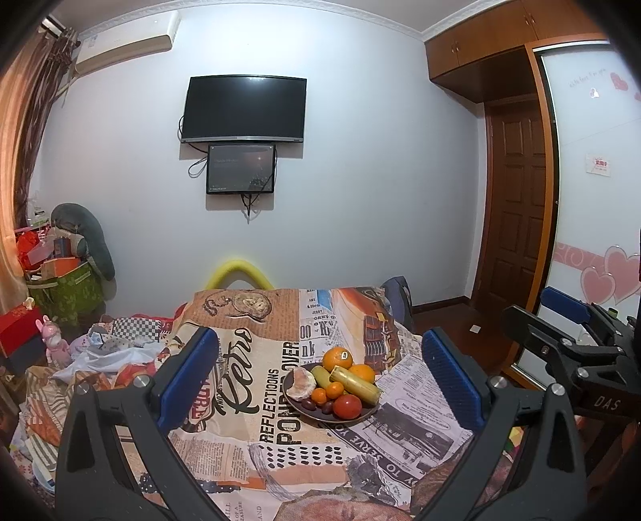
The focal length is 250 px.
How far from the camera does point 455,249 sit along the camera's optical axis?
203.0 cm

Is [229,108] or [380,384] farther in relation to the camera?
[229,108]

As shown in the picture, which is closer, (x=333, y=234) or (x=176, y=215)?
(x=176, y=215)

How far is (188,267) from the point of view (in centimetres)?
138.7

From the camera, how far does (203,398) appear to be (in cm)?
39.1

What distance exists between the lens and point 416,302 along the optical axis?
6.640 ft

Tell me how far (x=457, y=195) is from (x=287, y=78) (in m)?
1.66

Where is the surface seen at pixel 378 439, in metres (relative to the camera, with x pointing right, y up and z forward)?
(0.100, -0.316, 0.337)

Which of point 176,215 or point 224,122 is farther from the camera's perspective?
point 176,215

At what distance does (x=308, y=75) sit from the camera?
130.1cm

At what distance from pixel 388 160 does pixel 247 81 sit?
3.571ft

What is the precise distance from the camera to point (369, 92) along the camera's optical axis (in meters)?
1.44

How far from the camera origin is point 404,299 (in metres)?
1.64

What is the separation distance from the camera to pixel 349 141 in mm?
1499

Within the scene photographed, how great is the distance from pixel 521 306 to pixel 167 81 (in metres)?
3.14

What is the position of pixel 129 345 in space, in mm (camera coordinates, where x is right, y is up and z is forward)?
(-639, -290, 595)

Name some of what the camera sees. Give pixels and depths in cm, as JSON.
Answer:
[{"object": "dark plate", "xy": [295, 403], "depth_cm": 39.9}, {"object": "tomato", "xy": [347, 406], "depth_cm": 36.5}, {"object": "yellow cylinder", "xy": [355, 384], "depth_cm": 41.7}]

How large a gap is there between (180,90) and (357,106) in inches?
46.78
